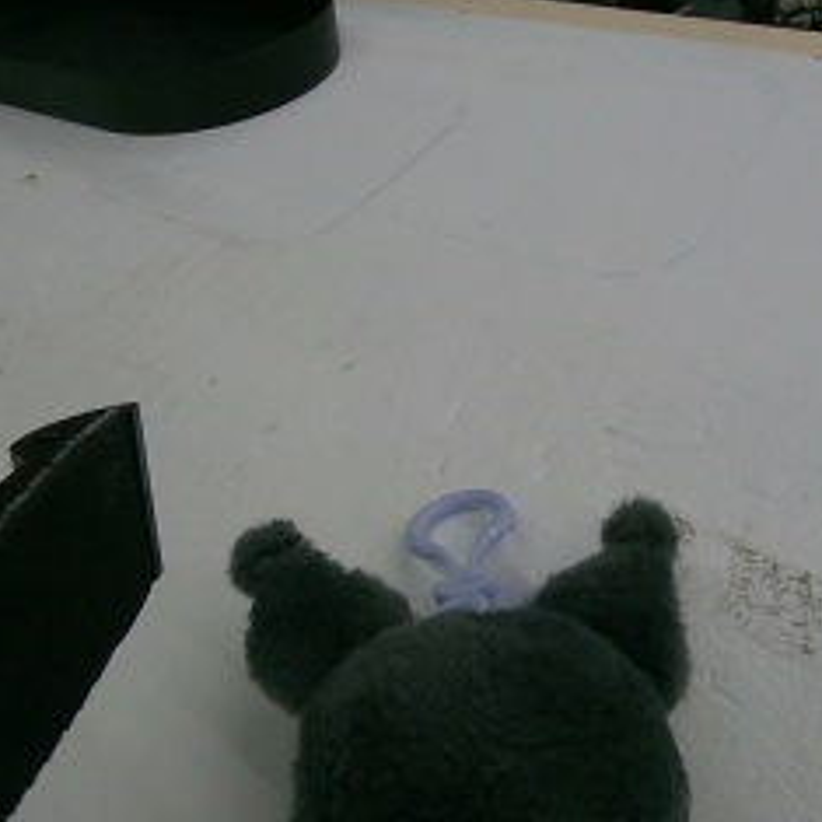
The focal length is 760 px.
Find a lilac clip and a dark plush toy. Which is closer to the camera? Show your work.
Lilac clip: at (459, 547), depth ≈ 19.3 cm
Dark plush toy: at (477, 701), depth ≈ 11.4 cm
Comparison: 11.4 < 19.3
Answer: dark plush toy
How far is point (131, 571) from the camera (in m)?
0.08
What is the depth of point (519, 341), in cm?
24.4
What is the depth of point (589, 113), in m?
0.35
